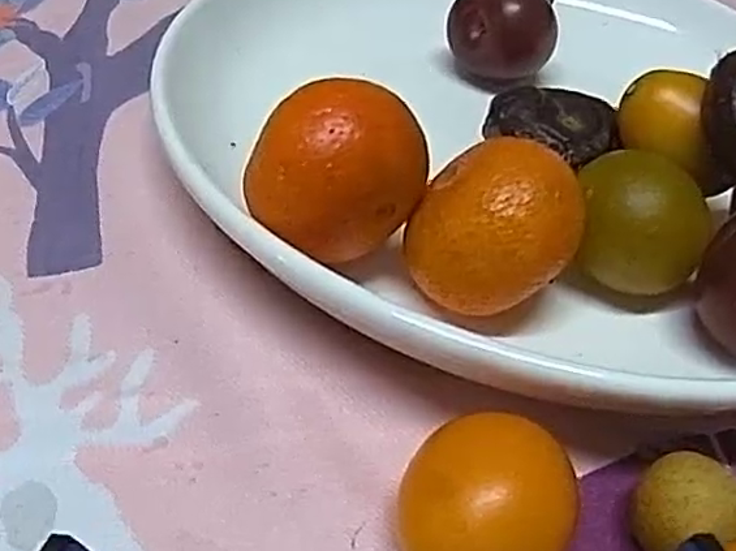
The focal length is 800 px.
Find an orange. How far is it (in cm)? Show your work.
Pixel: (336, 168)
Opposite edges: (285, 242), (391, 91)
Apparent size = √((391 - 285)² + (242 - 91)²) = 184 px
Physical size ≈ 4.0 cm
Distance from the camera = focal length × physical size / apparent size = 800 × 4.0 / 184 = 17.4 cm
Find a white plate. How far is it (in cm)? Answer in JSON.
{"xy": [351, 3], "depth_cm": 29.3}
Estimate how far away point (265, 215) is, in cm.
17.0
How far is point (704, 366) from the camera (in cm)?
19.2
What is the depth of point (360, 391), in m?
0.184
